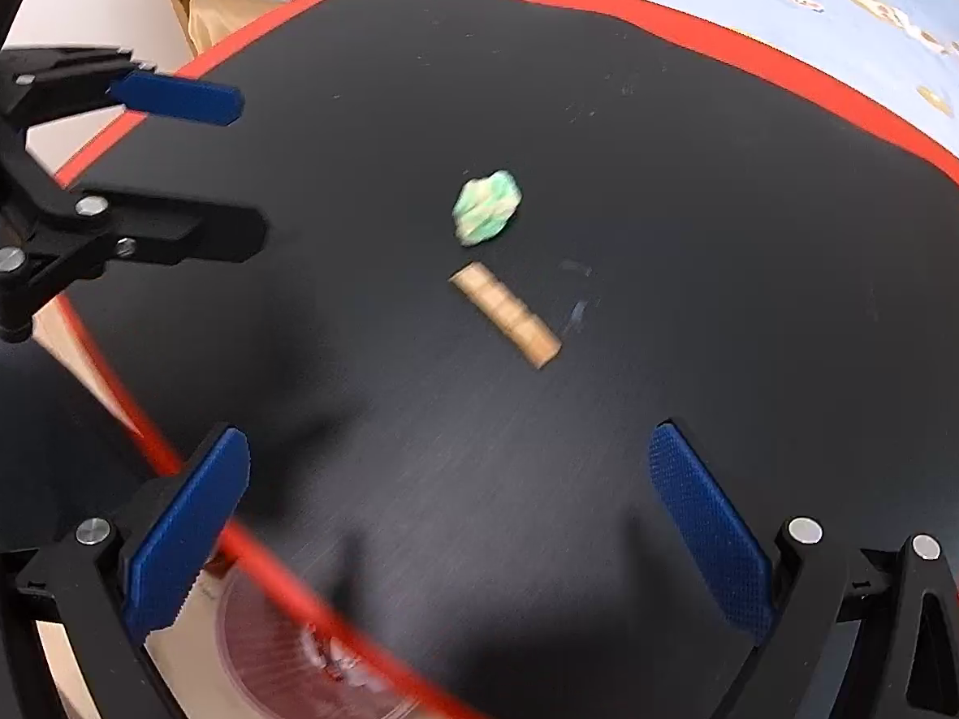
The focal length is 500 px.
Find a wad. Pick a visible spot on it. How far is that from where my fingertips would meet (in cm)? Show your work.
Where the fingertips would meet: at (449, 427), depth ≈ 12.9 cm
Wad: at (487, 208), depth ≈ 23.4 cm
Ahead = object depth - fingertip depth = 23.4 - 12.9 = 10.5 cm
Right of the fingertips ≈ 1.9 cm
Down from the fingertips ≈ -7.5 cm
Straight-line distance = √(ahead² + right² + down²) = √(10.5² + 1.9² + (-7.5)²) = 13.0 cm
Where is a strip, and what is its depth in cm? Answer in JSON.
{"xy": [507, 316], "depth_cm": 21.2}
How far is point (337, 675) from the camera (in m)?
0.455
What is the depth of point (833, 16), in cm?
54.9
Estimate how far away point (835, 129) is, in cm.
27.9
